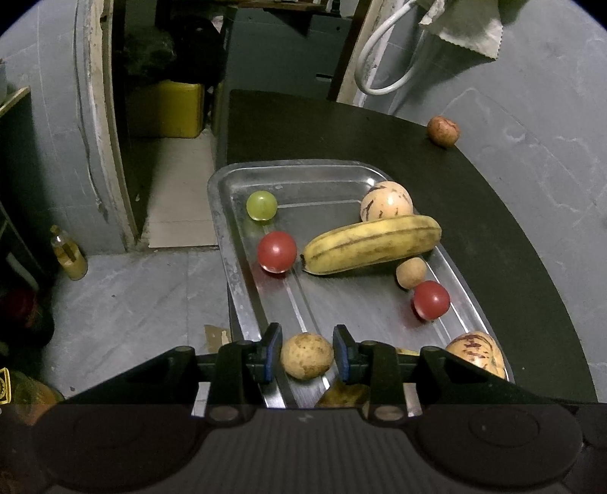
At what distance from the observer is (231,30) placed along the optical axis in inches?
28.76

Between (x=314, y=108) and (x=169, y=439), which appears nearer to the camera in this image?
(x=169, y=439)

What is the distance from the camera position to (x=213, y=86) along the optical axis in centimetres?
134.3

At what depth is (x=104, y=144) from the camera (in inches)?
24.67

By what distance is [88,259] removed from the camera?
3.036 feet

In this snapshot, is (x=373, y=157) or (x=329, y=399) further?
(x=373, y=157)

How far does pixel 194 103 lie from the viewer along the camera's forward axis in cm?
131.9

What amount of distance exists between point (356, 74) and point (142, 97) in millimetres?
1322

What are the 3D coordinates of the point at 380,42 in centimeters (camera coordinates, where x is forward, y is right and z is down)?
(57.8, 19.9, -60.0)

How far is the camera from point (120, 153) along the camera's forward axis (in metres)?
0.720

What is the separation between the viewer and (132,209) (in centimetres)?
90.8

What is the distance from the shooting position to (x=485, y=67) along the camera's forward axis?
1.324 ft

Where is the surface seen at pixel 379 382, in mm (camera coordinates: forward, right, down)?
(76, 21, 35)

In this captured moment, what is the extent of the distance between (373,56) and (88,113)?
0.813 m

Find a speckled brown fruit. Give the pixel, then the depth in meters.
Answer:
(306, 355), 0.145 meters

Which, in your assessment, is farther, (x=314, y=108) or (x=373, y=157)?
(x=314, y=108)

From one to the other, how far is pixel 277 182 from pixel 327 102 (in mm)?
283

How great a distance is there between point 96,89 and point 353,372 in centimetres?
86.1
